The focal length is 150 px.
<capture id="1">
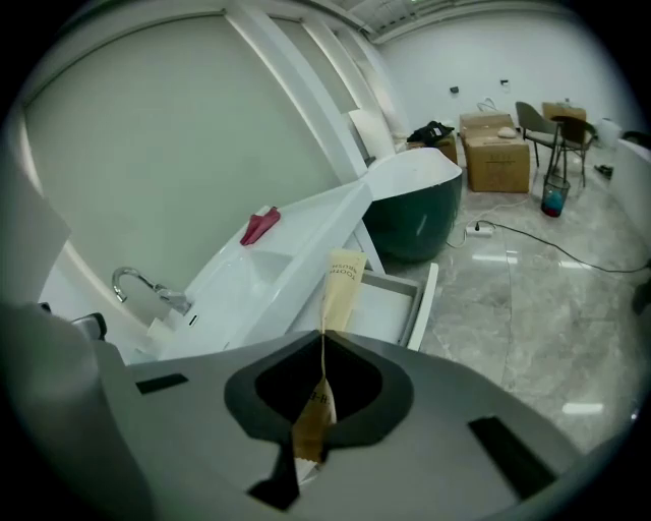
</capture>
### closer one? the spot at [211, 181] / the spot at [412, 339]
the spot at [412, 339]

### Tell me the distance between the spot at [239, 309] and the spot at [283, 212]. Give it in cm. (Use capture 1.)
39.0cm

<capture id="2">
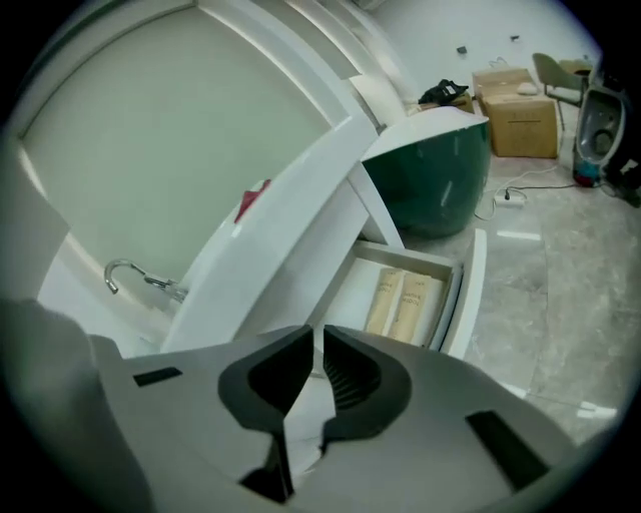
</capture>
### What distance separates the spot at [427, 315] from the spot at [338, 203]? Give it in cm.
Estimated: 23.7cm.

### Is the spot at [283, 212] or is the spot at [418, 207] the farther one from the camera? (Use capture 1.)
Probably the spot at [283, 212].

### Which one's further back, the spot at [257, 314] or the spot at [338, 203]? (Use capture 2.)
Looks like the spot at [338, 203].

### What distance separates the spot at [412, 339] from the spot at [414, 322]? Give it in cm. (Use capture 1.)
approx 6.2cm

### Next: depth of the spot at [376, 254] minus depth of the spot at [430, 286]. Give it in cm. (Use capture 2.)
I'd say 6.8cm.

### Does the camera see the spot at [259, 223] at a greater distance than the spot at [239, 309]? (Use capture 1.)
yes

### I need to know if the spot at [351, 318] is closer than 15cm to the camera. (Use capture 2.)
no

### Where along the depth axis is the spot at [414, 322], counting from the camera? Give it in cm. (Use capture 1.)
Its depth is about 27.1cm.

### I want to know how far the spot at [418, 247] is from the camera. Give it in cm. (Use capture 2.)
I'd estimate 83.0cm.

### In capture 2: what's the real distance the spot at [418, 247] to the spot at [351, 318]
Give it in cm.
Around 77.2cm.

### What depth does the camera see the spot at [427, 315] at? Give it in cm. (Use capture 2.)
21.9cm.

